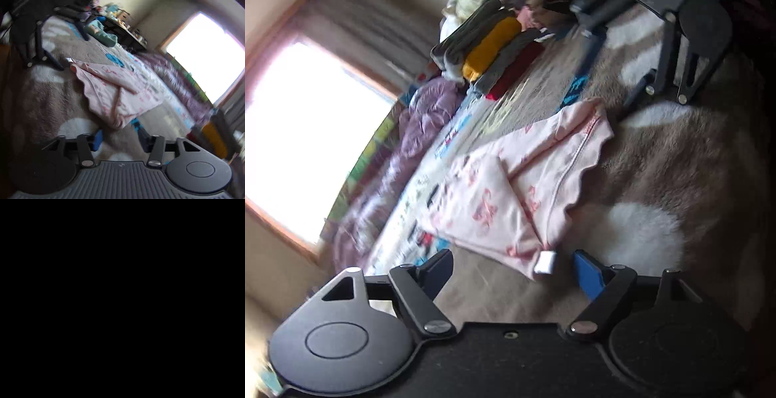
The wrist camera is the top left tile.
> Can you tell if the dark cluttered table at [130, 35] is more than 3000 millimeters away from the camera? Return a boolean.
false
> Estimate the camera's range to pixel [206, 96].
139.3 centimeters
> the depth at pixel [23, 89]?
10.2 centimeters
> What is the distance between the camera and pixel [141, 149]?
17.8 centimeters
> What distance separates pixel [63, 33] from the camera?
28.6 centimeters
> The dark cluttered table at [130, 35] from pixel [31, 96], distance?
173.0 centimeters
